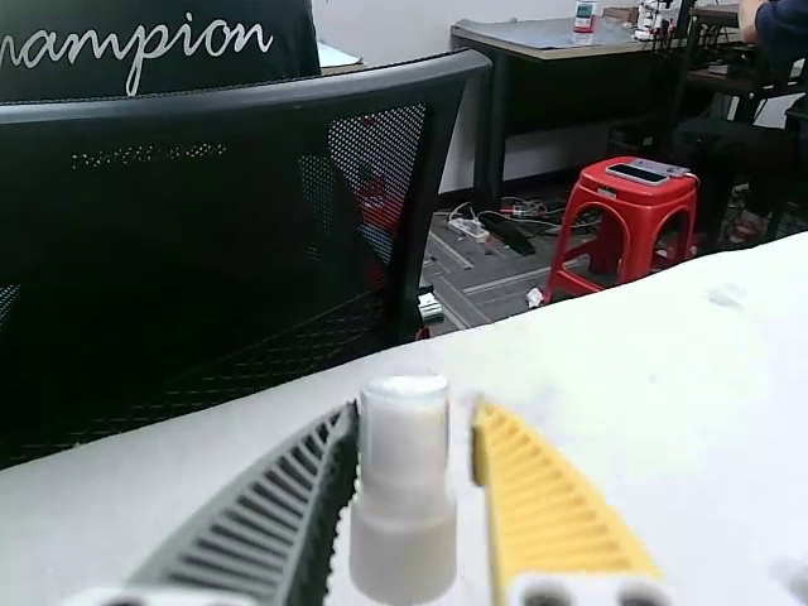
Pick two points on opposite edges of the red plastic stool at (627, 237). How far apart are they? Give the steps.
Physical span ~ 37.2 cm
Endpoints: (562, 223), (693, 253)
Span in pixels = sqrt((693 - 562)**2 + (253 - 223)**2) = 134 px
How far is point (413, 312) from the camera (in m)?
0.660
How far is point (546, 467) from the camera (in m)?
0.100
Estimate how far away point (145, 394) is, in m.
0.516
